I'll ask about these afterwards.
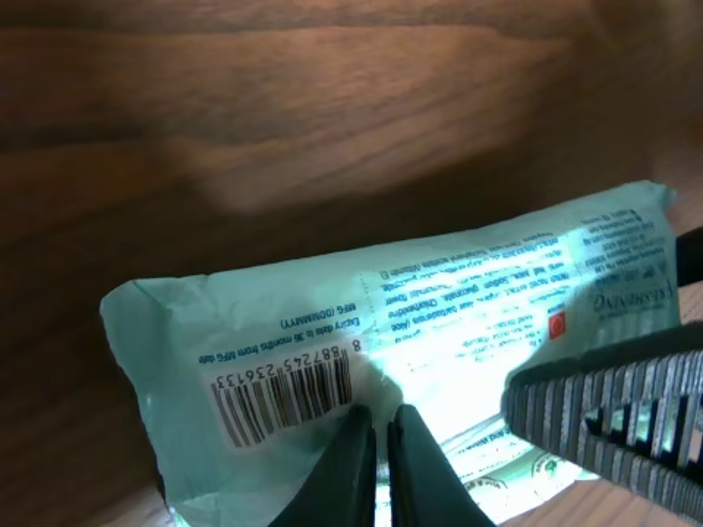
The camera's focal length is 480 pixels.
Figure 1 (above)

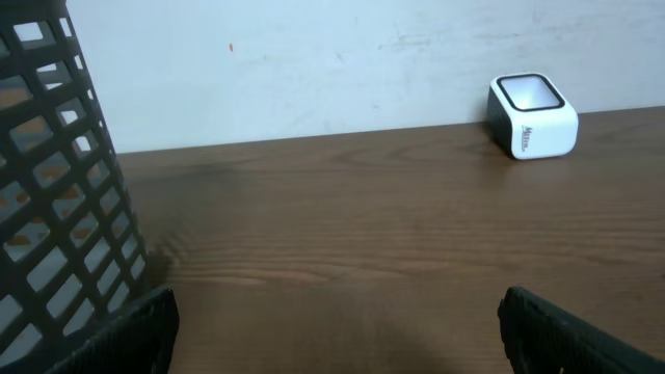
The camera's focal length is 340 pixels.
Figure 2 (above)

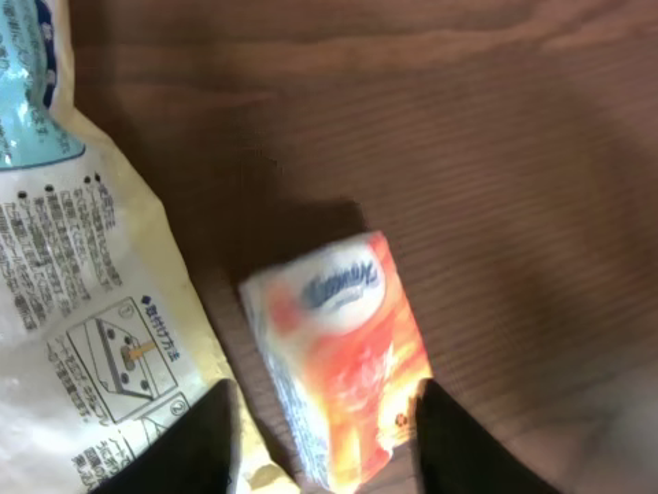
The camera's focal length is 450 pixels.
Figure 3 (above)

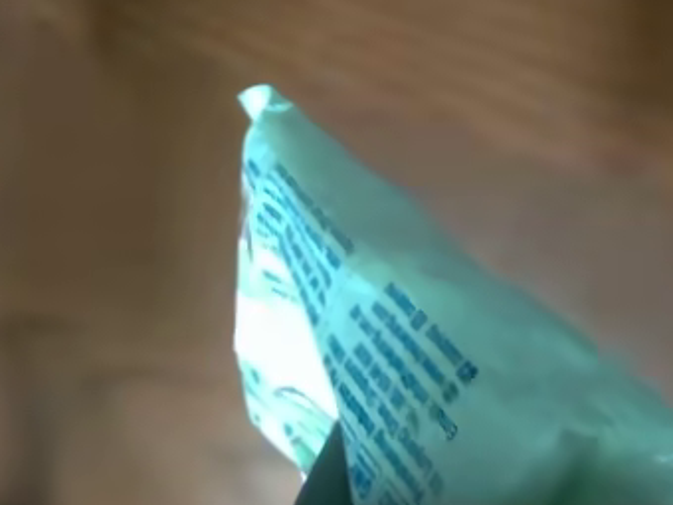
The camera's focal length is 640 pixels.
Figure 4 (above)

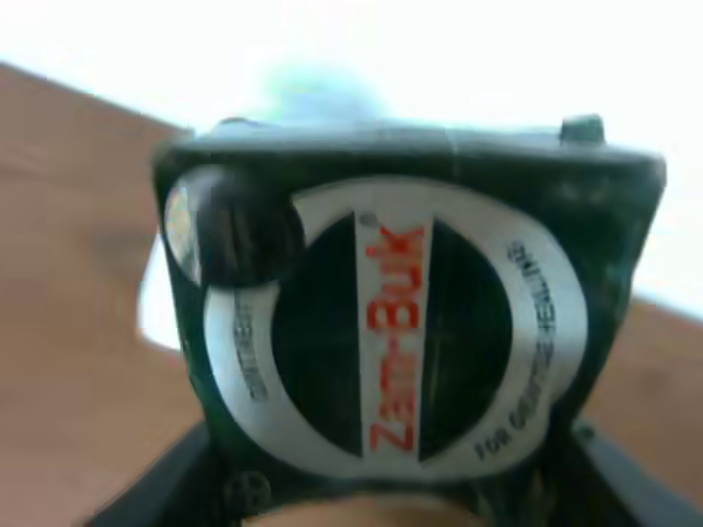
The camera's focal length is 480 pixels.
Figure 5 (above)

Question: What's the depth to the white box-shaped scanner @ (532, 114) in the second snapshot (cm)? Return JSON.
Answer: {"answer_cm": 44.2}

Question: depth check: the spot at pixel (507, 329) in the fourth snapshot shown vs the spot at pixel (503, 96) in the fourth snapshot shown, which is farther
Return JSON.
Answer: {"answer": "spot at pixel (503, 96) in the fourth snapshot shown"}

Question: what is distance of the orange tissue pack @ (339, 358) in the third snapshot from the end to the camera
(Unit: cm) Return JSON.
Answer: {"answer_cm": 13.6}

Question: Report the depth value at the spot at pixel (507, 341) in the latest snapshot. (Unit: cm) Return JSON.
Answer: {"answer_cm": 6.6}

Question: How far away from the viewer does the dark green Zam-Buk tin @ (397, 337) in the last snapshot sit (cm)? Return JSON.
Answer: {"answer_cm": 6.7}

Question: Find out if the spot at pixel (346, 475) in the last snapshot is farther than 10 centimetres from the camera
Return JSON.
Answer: {"answer": false}

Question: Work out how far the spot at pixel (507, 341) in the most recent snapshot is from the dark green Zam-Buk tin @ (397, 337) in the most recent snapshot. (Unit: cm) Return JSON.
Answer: {"answer_cm": 1.5}

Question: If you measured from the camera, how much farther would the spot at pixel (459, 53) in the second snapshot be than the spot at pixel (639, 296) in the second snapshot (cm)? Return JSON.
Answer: {"answer_cm": 26.3}

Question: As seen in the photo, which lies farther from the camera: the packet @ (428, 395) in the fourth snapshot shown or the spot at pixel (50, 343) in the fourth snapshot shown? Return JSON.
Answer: {"answer": "spot at pixel (50, 343) in the fourth snapshot shown"}

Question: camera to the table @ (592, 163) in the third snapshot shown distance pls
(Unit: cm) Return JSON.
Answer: {"answer_cm": 22.3}

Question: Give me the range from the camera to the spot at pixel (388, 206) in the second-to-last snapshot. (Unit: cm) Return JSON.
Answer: {"answer_cm": 9.8}

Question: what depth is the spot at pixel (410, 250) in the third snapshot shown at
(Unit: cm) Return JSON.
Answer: {"answer_cm": 18.7}

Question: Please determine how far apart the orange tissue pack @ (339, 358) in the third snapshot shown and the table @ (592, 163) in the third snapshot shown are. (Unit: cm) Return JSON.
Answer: {"answer_cm": 17.3}

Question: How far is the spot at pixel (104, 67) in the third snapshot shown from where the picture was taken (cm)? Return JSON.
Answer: {"answer_cm": 15.8}

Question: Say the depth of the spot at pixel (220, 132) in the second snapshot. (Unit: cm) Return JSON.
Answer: {"answer_cm": 61.1}

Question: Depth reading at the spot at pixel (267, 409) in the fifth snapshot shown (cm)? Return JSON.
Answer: {"answer_cm": 7.1}

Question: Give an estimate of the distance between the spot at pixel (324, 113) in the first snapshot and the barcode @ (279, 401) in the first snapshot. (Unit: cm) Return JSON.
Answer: {"answer_cm": 5.9}

